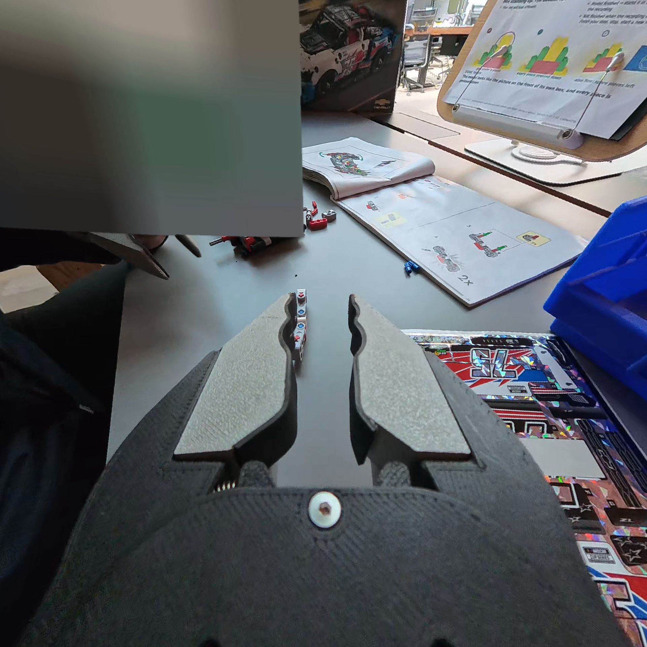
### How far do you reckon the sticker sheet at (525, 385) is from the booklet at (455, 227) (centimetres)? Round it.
22 cm

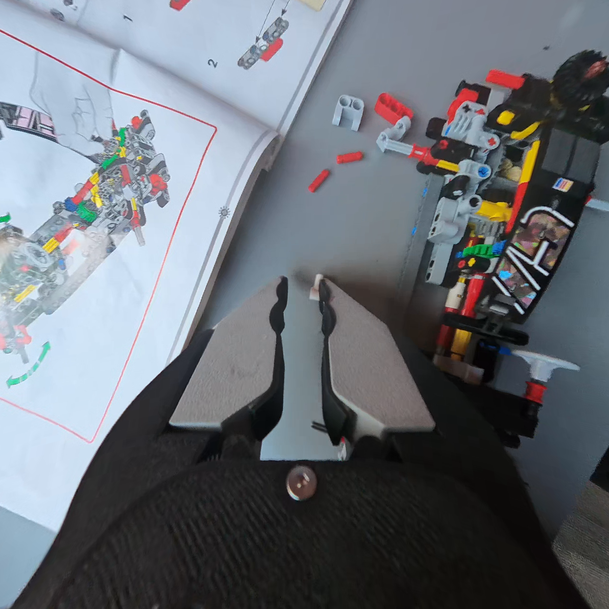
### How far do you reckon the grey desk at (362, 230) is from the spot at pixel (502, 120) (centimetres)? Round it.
8 cm

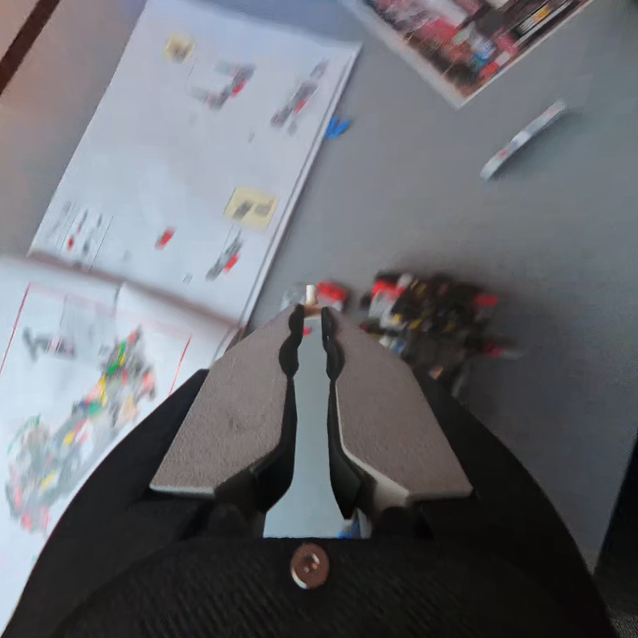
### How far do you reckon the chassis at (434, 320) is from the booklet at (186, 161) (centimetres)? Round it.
23 cm

